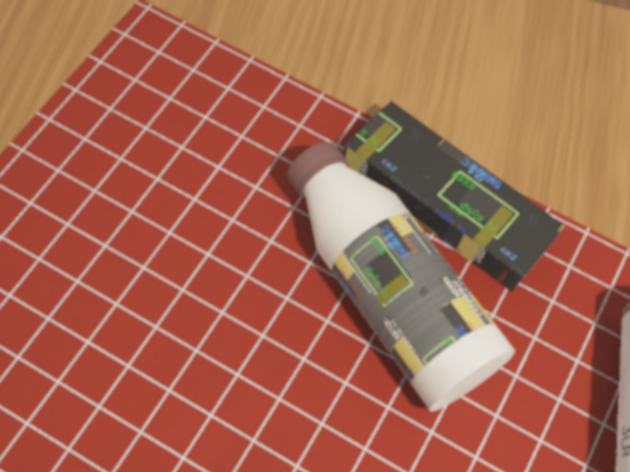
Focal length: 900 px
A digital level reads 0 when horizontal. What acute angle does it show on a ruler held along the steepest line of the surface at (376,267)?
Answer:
About 34°
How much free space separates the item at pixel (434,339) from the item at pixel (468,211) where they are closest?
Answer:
About 0.8 centimeters
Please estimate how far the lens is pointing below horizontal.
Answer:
About 62°
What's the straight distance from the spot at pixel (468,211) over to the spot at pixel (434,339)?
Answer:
About 8.9 centimeters
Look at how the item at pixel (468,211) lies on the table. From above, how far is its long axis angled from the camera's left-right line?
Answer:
About 40°
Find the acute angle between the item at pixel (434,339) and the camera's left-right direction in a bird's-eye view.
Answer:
About 57°
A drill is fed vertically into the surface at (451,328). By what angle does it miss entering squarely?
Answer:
About 7°
